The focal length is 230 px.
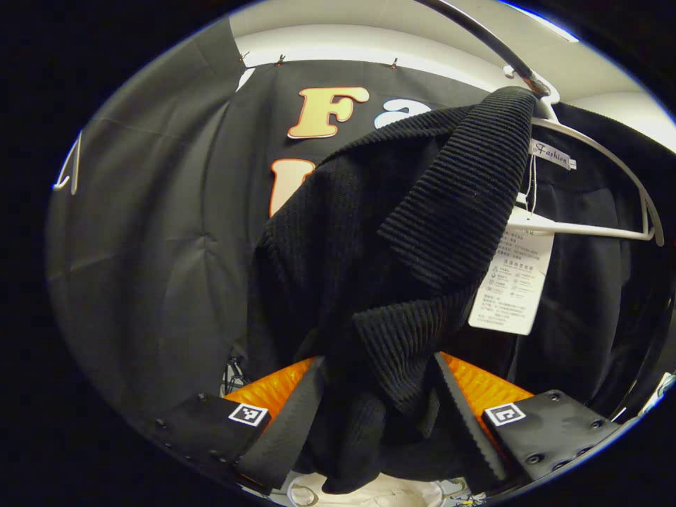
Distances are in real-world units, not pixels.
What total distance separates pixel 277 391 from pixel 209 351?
985mm

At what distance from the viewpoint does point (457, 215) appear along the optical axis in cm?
8.0

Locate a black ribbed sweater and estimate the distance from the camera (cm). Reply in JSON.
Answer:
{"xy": [451, 211], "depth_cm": 8.2}

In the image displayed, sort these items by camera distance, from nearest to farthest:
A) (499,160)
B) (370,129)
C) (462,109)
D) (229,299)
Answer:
(499,160)
(462,109)
(370,129)
(229,299)

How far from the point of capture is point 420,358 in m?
0.099

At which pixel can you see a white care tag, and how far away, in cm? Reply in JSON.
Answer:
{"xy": [517, 282], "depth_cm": 10.5}

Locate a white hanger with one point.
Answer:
(598, 228)

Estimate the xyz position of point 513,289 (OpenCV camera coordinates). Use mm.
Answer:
(106, 25, 106)

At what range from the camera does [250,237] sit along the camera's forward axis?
2.904 feet

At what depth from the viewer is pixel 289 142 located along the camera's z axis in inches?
31.53

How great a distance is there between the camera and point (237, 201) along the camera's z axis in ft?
2.898

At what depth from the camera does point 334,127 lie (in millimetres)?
771

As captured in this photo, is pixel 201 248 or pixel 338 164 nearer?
pixel 338 164

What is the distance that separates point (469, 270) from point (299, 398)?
95mm

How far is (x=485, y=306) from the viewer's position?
110 mm

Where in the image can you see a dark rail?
(497,46)

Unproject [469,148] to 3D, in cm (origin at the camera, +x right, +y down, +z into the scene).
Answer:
(5.6, -5.4, 7.8)

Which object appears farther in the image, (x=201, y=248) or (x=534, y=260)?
(x=201, y=248)

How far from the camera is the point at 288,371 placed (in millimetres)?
104

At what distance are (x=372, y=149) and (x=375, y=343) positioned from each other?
0.365 ft

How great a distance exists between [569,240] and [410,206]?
0.409 feet
